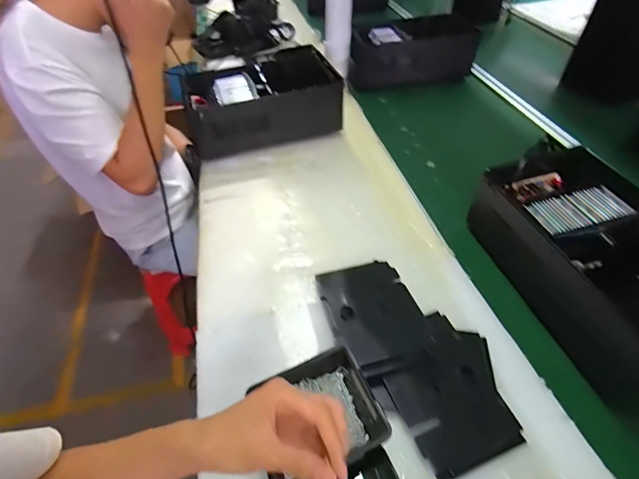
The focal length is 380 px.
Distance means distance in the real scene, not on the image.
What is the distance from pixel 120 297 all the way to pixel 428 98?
1671 millimetres

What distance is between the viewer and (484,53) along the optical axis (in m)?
1.742

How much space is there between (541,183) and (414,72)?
2.013ft

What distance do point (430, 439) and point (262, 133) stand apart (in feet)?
2.360

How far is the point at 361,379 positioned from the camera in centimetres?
45.0

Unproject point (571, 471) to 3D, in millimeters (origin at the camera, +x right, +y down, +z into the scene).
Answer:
(284, 262, 435)

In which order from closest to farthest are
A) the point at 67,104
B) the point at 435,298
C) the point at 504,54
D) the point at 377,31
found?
the point at 435,298, the point at 67,104, the point at 377,31, the point at 504,54

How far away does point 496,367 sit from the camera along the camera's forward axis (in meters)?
0.513

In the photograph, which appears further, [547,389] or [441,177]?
[441,177]

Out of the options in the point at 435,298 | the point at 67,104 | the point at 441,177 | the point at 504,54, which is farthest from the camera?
the point at 504,54

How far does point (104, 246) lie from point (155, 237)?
3.156 ft

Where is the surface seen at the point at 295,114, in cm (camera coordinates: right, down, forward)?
(-5.9, -29.5, 88.4)

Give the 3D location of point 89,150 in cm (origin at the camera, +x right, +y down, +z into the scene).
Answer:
(-45.3, -17.4, 72.1)

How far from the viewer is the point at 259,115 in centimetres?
86.5

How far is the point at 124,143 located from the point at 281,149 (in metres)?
0.358

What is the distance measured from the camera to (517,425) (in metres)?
0.465

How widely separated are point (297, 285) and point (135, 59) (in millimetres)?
539

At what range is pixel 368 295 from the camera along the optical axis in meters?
0.569

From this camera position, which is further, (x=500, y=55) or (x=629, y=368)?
(x=500, y=55)

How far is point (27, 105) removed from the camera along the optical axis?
66.8 centimetres

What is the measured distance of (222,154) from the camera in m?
0.917

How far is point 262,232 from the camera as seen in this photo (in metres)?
0.729

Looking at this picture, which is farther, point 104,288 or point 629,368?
point 104,288
